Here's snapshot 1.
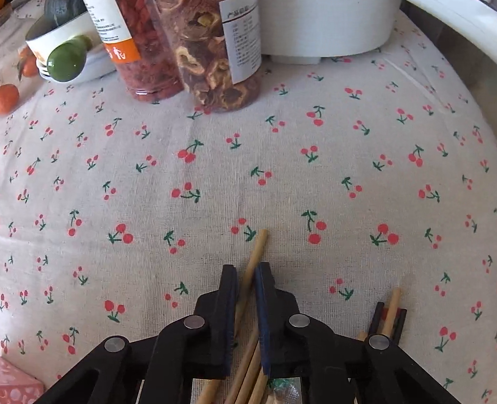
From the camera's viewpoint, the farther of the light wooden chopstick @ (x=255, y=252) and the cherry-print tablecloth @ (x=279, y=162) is the cherry-print tablecloth.
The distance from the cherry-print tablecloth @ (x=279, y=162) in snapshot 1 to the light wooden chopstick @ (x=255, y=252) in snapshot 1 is 0.055 m.
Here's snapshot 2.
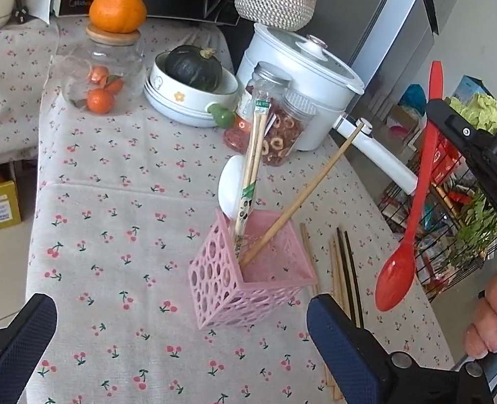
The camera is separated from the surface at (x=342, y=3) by 0.642 m.
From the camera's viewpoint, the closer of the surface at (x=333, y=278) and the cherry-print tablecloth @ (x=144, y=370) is the cherry-print tablecloth @ (x=144, y=370).
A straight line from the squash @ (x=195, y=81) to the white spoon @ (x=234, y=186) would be 0.281 m long.
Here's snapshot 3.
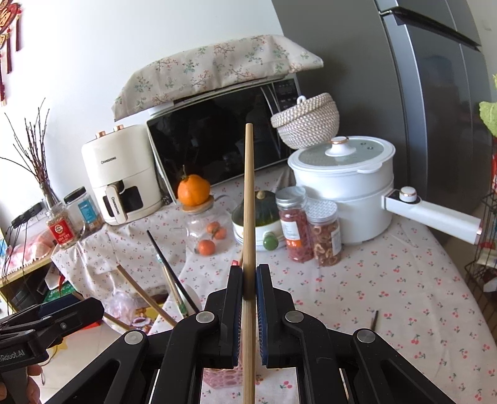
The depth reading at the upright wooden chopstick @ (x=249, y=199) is 0.152 m.
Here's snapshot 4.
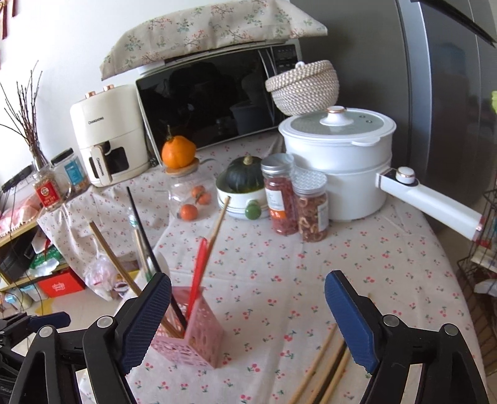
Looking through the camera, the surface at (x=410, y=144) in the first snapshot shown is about 0.148 m away.
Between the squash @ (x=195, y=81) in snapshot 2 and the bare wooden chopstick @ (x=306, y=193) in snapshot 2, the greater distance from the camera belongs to the squash.
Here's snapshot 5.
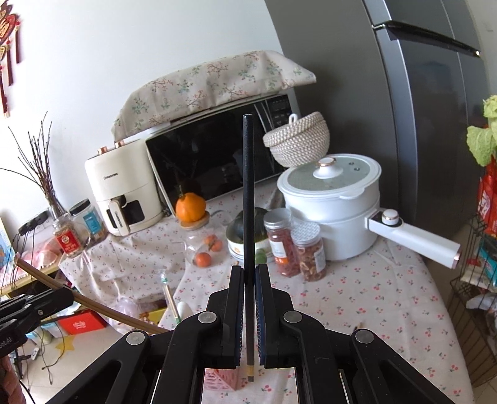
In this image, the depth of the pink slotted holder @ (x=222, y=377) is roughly 0.268 m.
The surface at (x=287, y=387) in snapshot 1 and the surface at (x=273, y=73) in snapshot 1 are 0.206 m apart.
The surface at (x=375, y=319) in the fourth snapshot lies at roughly 0.072 m from the camera.
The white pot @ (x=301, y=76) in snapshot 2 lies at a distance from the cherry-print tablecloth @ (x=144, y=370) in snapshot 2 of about 0.452 m.
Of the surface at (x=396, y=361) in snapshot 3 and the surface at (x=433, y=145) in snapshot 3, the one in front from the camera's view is the surface at (x=396, y=361) in snapshot 3.
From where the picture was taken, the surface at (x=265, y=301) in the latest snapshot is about 0.090 m away.
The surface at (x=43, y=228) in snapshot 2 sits 0.253 m from the camera.
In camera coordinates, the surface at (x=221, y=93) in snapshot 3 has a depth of 0.564 m.
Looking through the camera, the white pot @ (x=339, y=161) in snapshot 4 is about 0.349 m away.
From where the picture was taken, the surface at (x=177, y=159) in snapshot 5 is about 0.619 m away.
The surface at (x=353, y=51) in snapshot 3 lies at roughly 0.521 m from the camera.
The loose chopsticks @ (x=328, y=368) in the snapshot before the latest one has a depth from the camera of 0.217 m.
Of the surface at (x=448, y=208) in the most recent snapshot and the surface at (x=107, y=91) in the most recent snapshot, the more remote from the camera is the surface at (x=107, y=91) in the most recent snapshot.
